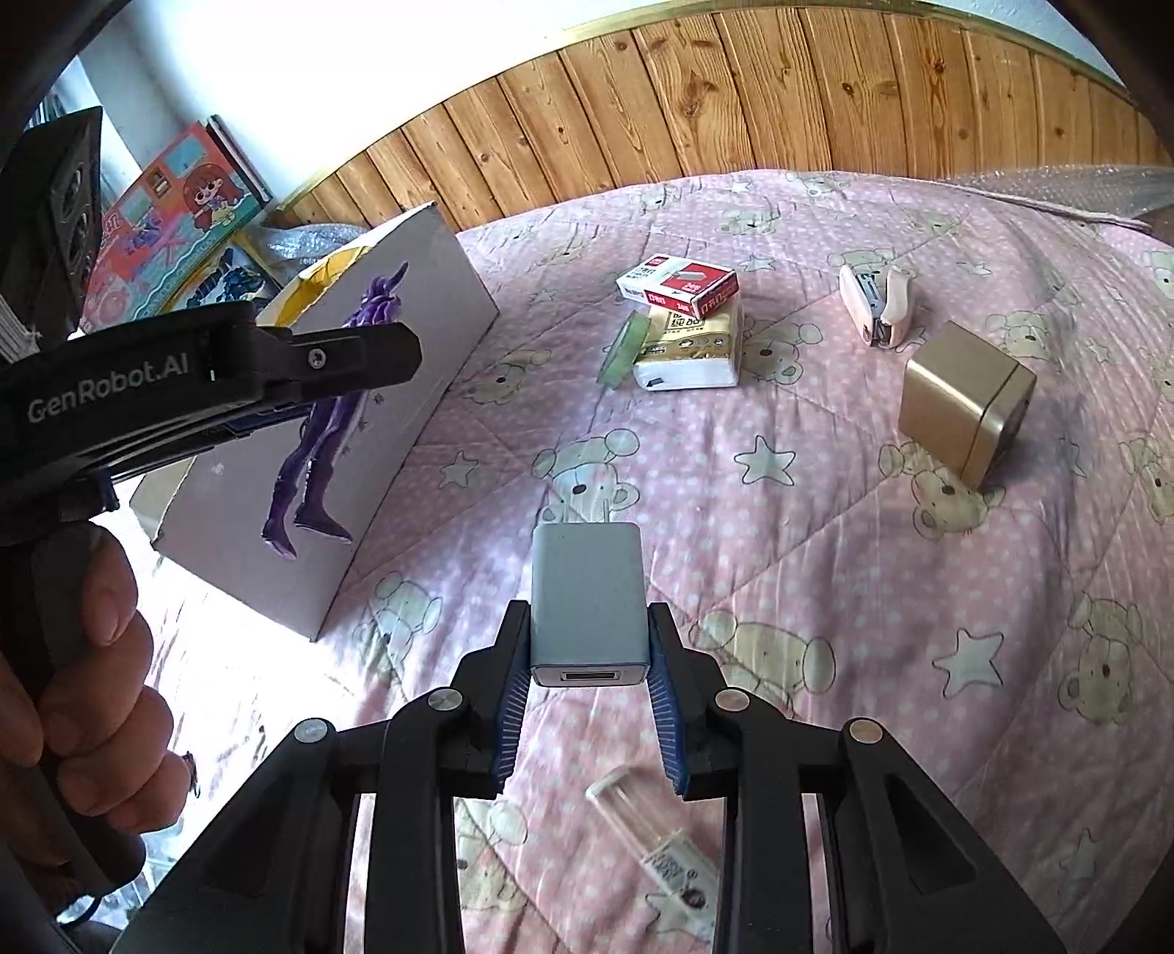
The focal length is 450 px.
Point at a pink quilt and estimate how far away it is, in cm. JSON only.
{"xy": [890, 555], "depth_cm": 14.8}
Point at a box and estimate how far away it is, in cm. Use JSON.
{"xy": [687, 286], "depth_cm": 22.3}
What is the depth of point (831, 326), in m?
0.23
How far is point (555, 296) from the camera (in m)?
0.35
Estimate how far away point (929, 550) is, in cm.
14.1
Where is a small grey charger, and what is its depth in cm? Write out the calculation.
Pixel: (588, 604)
Endpoints: (589, 522), (589, 686)
Apparent size = 686 - 522 = 164 px
Real size ≈ 4.4 cm
Depth = focal length * real size / apparent size = 450 * 4.4 / 164 = 12.1 cm
